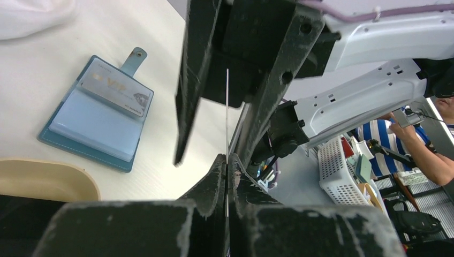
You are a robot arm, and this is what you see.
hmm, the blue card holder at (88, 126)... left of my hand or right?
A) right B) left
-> B
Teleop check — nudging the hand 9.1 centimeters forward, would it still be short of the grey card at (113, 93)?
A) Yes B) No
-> A
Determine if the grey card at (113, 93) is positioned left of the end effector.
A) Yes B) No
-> A
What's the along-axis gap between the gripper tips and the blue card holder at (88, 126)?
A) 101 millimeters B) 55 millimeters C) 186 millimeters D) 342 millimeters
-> A
